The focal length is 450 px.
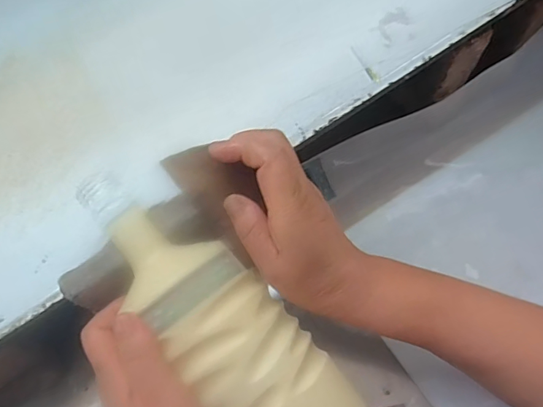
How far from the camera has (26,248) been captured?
361 mm

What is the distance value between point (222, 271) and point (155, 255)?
4.9 centimetres

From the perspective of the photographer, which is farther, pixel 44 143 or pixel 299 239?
pixel 44 143

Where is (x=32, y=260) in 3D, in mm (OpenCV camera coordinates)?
(-183, 47, 356)

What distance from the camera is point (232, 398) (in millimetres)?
270

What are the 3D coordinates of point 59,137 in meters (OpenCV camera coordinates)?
(-0.177, -0.050, 0.406)

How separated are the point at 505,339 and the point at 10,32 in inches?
19.64

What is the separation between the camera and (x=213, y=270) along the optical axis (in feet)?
0.977

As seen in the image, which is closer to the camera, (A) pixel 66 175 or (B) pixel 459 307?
(B) pixel 459 307

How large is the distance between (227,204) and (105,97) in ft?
0.584

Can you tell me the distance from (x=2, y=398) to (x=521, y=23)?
0.574 metres

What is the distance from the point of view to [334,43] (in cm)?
41.2

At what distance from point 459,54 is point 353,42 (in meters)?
0.098

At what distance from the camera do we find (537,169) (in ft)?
1.611

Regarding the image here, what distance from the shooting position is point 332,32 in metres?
0.417

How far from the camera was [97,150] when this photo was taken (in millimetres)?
397

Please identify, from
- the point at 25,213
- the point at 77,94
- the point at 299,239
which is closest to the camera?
the point at 299,239

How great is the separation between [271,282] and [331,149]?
8.43 inches

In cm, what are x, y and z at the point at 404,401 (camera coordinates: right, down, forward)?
(12.3, 18.4, 38.9)

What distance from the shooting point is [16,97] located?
0.428 metres

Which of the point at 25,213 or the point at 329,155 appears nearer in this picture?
the point at 25,213

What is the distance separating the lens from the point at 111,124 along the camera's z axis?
16.03 inches

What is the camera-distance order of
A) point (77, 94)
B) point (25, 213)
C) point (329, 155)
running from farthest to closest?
point (329, 155) > point (77, 94) > point (25, 213)
